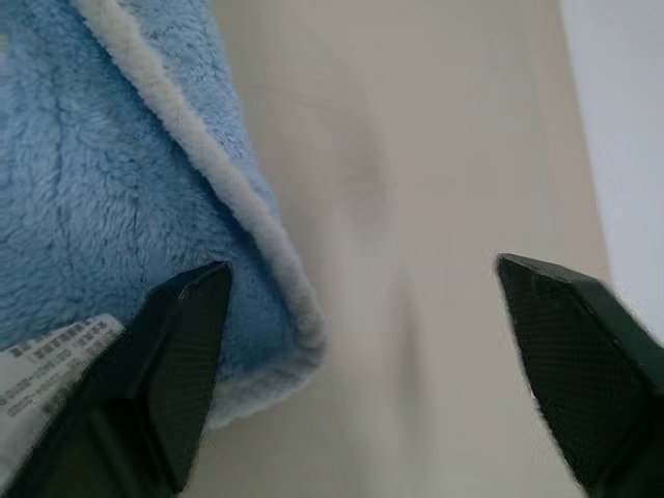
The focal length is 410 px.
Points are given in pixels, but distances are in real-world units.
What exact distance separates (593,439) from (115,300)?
8.9 centimetres

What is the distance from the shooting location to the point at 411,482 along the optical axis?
0.142 m

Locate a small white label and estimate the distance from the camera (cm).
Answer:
(52, 359), 6.7 cm

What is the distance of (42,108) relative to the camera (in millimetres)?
78

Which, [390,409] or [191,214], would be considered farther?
[390,409]

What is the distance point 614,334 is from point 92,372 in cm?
7.9

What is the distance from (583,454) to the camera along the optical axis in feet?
0.226

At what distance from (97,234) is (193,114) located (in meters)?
0.033

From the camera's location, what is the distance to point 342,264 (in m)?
0.132

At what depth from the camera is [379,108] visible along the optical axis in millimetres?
167

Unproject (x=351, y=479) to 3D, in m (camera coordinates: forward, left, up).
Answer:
(0.118, -0.007, -0.067)

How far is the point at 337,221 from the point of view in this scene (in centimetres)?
13.5

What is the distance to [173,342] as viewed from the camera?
66 millimetres

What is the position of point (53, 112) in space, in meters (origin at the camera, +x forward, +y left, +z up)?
(0.079, 0.053, 0.027)

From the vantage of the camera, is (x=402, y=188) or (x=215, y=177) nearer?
(x=215, y=177)

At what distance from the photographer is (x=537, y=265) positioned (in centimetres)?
8.7

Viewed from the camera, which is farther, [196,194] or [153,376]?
[196,194]

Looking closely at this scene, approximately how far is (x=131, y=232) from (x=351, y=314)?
7.0 centimetres
